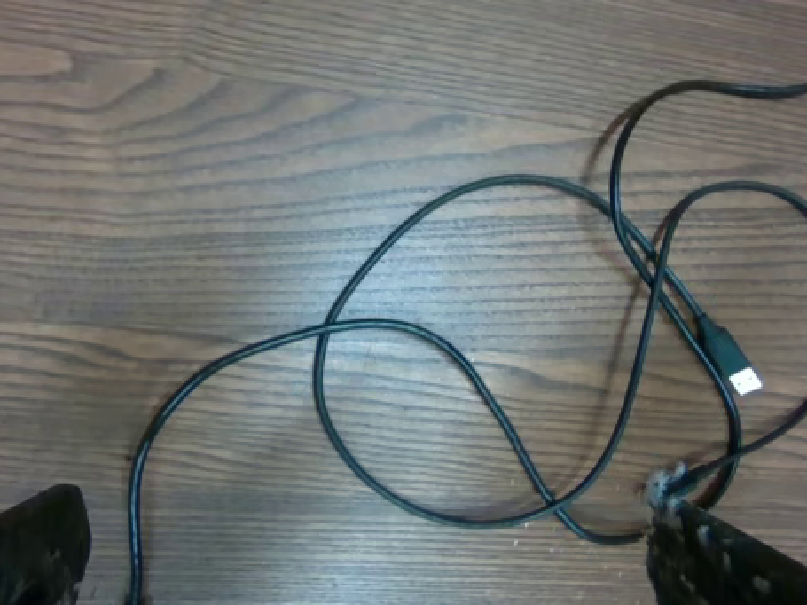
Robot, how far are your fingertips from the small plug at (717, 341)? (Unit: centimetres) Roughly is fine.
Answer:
28
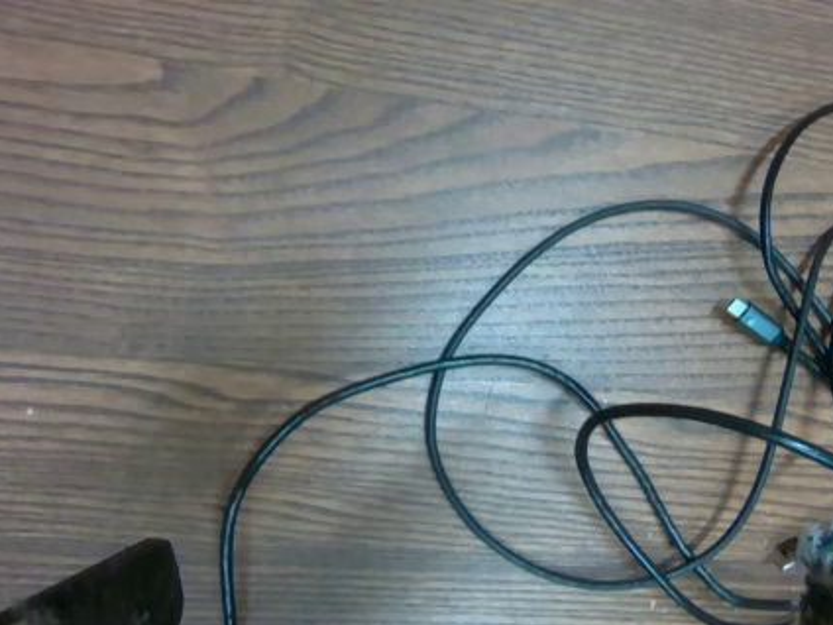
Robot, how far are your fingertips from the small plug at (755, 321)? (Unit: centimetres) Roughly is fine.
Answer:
24
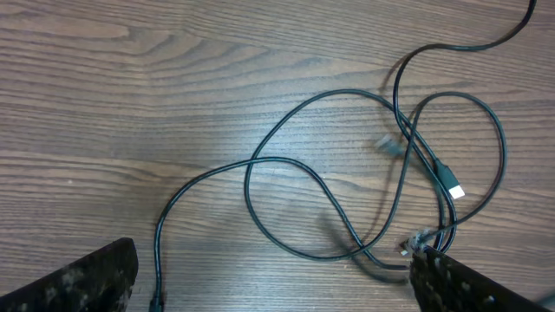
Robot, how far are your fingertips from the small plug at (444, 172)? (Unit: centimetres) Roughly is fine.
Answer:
28
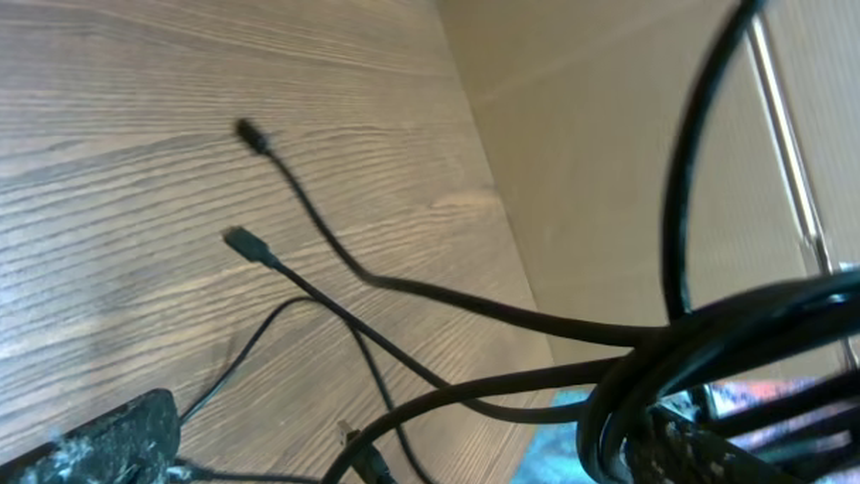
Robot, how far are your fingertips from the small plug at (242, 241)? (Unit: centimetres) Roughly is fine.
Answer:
35
